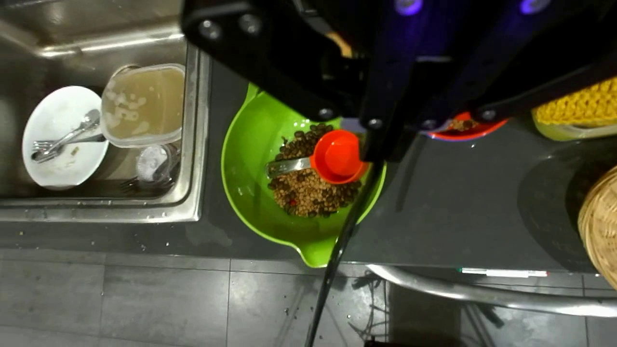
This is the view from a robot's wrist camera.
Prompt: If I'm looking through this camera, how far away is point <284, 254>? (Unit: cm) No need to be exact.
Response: ~45 centimeters

